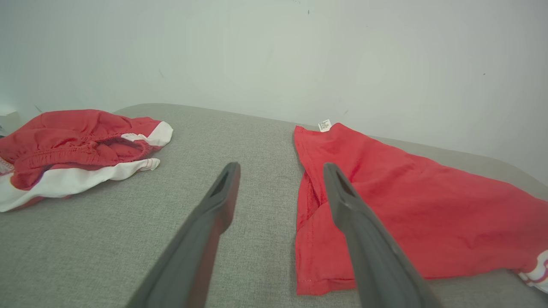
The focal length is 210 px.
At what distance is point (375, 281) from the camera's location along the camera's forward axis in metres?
0.059

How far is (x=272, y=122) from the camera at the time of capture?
47.3cm

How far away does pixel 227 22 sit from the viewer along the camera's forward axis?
0.561 meters

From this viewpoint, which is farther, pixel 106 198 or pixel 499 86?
pixel 499 86

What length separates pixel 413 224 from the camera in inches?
9.58

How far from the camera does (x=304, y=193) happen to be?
0.884 ft

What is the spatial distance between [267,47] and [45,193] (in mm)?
576

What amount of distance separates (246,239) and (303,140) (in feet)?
0.707

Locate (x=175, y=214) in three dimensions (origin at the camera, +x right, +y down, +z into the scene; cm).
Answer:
(-10.8, 5.6, 22.4)

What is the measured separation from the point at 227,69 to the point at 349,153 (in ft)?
1.552

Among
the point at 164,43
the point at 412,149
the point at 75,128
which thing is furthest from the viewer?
the point at 164,43

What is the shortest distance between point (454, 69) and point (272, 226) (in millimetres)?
751

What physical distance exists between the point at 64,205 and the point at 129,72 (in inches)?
22.99

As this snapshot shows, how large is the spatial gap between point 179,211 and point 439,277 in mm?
277

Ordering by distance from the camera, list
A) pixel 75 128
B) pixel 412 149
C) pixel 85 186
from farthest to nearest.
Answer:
1. pixel 412 149
2. pixel 75 128
3. pixel 85 186

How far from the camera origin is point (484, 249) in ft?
0.737

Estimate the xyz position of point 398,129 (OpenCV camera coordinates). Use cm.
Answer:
(42.2, -11.8, 70.4)

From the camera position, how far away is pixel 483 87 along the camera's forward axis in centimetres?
62.5

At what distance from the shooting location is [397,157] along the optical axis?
334 mm

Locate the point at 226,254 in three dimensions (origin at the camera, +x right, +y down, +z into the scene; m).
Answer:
(-0.047, 0.088, 0.198)

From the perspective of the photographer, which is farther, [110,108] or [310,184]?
[110,108]

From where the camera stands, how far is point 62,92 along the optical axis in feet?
2.180
